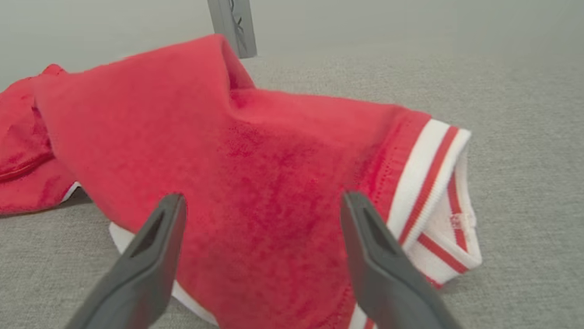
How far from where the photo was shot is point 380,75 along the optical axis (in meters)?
0.317

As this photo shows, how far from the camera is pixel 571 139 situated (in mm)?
230

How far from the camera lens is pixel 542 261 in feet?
0.535

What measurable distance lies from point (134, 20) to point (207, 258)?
2.045 ft

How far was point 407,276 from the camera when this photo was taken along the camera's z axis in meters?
0.078

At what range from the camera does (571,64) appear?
309 millimetres

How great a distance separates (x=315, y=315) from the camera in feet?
0.398

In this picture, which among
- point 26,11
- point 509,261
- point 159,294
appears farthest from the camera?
point 26,11

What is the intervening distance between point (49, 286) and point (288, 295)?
0.112 metres

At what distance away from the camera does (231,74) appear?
0.134m

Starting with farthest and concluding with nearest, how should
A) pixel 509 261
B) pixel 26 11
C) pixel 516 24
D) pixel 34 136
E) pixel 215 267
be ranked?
pixel 516 24 > pixel 26 11 > pixel 34 136 > pixel 509 261 > pixel 215 267

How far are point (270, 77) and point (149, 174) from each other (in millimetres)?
224

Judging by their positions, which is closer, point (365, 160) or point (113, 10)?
point (365, 160)

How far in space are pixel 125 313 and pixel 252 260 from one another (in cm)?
5.4

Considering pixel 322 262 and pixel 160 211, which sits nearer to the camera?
pixel 160 211

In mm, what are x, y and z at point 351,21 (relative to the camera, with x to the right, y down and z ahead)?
(99, -241, 657)

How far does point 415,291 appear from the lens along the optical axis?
0.246ft

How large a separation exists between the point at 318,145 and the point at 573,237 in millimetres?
131

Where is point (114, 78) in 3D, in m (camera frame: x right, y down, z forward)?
(-0.063, -0.031, 0.131)

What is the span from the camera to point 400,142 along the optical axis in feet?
0.456

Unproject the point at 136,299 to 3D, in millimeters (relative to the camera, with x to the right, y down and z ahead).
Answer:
(-30, 26, 71)

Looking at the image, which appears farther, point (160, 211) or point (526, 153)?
point (526, 153)

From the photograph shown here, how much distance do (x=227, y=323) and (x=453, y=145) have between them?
101 mm
